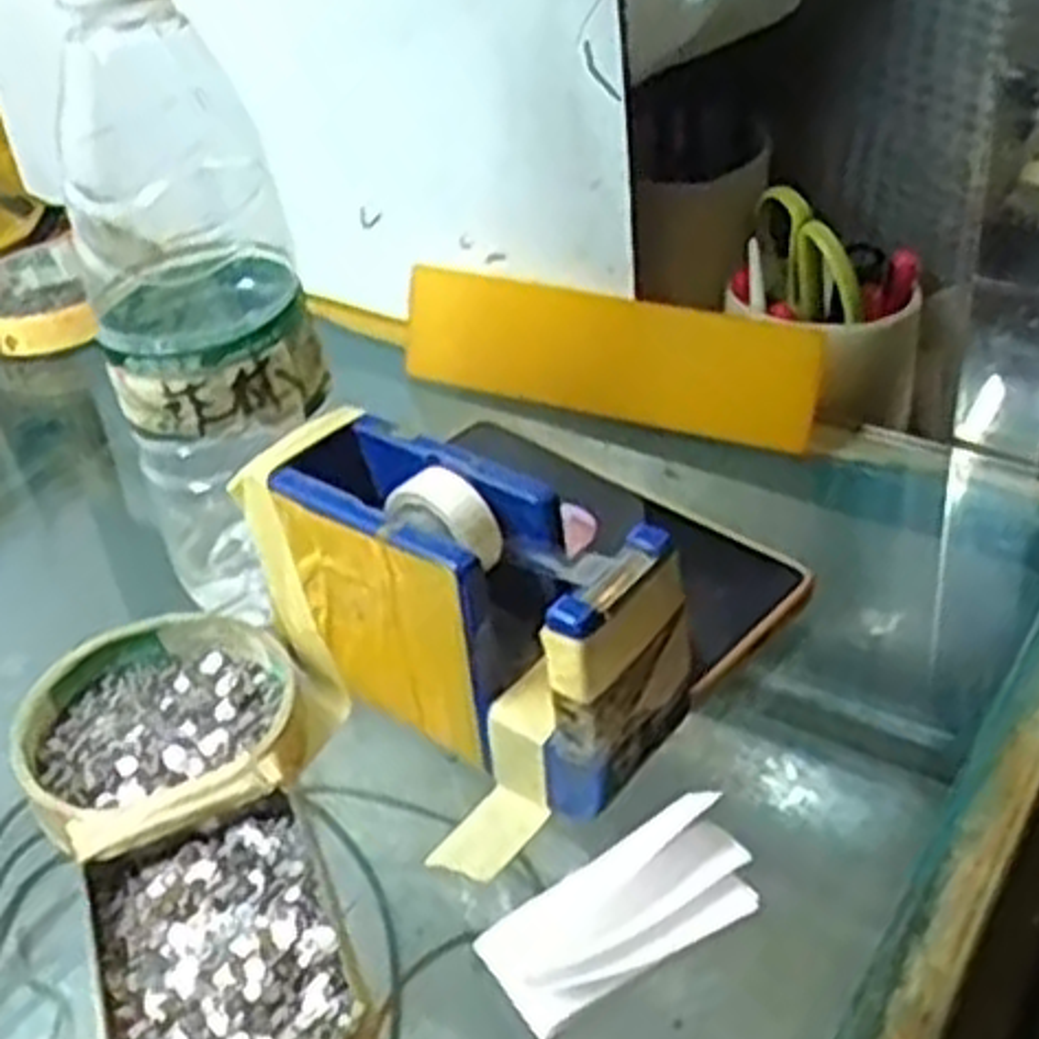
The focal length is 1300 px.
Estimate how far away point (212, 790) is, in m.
0.39
